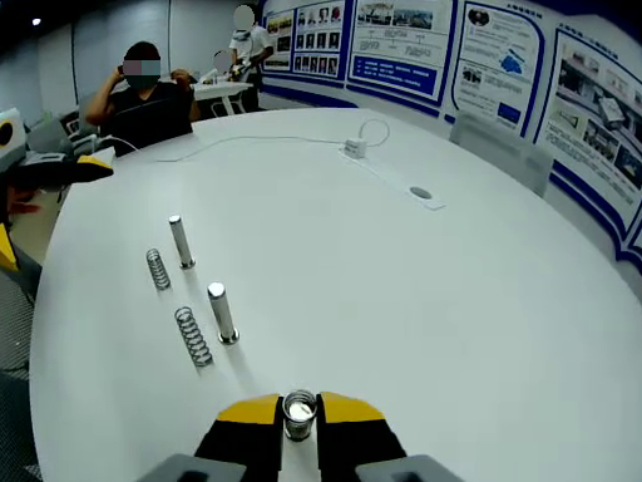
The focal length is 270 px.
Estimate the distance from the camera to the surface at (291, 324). 206 mm
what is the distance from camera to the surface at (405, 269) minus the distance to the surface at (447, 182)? -234 mm
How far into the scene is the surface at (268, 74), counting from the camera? 3727 mm
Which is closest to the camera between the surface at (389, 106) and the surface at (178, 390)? the surface at (178, 390)
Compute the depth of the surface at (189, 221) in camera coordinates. 303 mm
